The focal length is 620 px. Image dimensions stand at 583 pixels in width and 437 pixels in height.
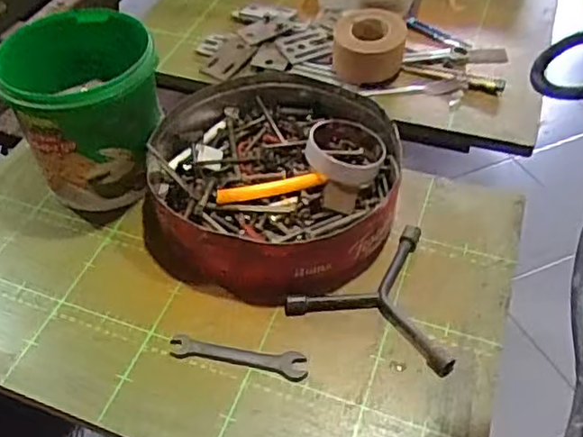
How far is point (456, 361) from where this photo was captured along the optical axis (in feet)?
1.826

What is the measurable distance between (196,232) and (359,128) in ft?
0.779

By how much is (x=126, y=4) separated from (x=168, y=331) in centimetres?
75.2

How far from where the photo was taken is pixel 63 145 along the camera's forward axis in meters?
0.603

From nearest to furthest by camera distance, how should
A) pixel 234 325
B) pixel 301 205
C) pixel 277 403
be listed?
pixel 277 403
pixel 234 325
pixel 301 205

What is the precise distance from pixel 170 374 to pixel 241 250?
0.419 ft

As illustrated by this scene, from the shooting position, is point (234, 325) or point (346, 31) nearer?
point (234, 325)

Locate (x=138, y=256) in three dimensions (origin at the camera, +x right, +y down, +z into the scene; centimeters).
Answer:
(-16.1, 4.0, 64.3)

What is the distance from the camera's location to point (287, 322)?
0.580m

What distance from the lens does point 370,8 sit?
828 mm

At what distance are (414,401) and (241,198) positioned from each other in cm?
26.1

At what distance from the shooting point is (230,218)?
0.646 m

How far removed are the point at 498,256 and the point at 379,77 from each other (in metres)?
0.347

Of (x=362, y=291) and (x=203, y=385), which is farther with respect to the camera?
(x=362, y=291)

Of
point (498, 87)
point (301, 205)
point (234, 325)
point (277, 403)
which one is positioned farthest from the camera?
point (498, 87)

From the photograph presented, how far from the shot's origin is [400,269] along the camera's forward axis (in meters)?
0.620

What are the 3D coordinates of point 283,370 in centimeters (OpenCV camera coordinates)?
(-0.8, 13.5, 55.1)

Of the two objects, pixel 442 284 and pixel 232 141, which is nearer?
pixel 442 284

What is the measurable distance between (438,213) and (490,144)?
157 mm

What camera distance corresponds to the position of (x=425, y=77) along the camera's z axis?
837 millimetres

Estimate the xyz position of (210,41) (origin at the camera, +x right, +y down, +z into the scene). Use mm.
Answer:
(-117, -253, 886)

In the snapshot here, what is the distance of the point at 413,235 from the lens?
25.00 inches

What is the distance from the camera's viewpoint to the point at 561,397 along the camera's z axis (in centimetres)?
144.2
